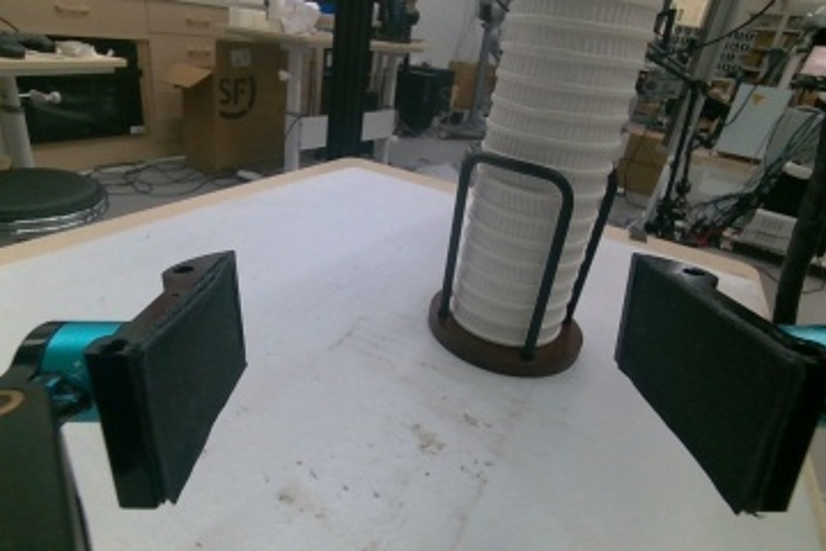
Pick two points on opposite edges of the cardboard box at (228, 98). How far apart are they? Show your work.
Physical size ≈ 59.5 cm
Edge pixels: (218, 41), (240, 166)
Size in pixels = √((240 − 218)² + (166 − 41)²) = 127 px
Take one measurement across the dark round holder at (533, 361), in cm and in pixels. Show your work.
Physical size ≈ 12.6 cm
Edge pixels: (495, 369), (541, 166)
Size in pixels = √((541 − 495)² + (369 − 166)²) = 208 px
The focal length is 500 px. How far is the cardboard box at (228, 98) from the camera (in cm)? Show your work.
Depth = focal length × physical size / size in pixels = 500 × 59.5 / 127 = 234.3 cm
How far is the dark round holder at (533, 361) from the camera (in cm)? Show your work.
Depth = focal length × physical size / size in pixels = 500 × 12.6 / 208 = 30.3 cm
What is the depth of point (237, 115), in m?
2.491
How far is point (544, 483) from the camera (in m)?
0.239
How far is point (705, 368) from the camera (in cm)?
7.0
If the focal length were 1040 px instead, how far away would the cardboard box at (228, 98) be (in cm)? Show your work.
Depth = focal length × physical size / size in pixels = 1040 × 59.5 / 127 = 487.2 cm
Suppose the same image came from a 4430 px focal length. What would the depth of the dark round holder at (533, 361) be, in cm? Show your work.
Depth = focal length × physical size / size in pixels = 4430 × 12.6 / 208 = 268.4 cm
